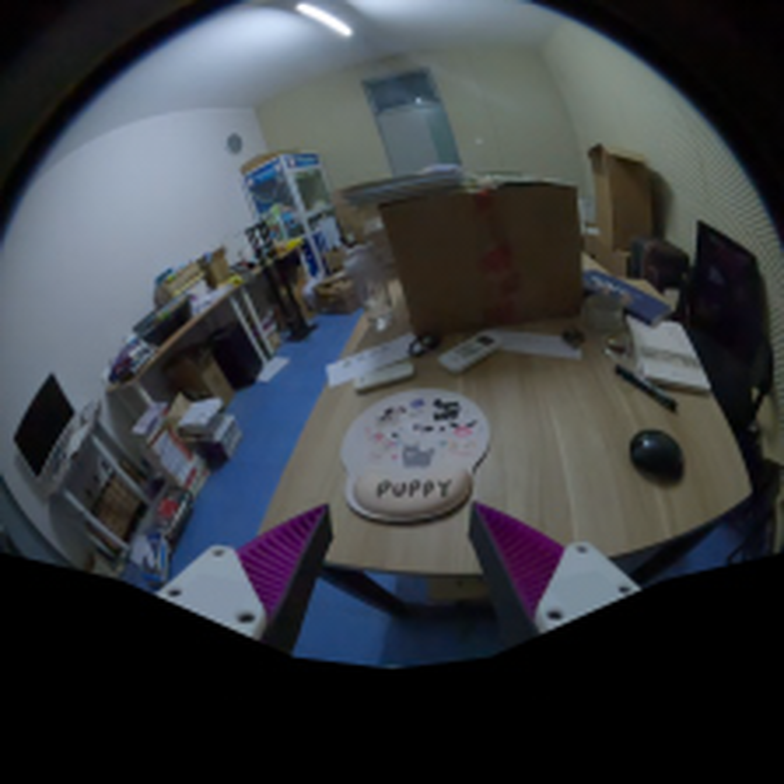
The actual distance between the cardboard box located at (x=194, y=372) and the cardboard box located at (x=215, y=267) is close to ninety-five centimetres.
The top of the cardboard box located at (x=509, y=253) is thirty centimetres above the table.
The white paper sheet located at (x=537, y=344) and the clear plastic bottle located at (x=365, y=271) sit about forty-two centimetres from each other.
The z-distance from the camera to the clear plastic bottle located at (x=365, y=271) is sixty-nine centimetres.
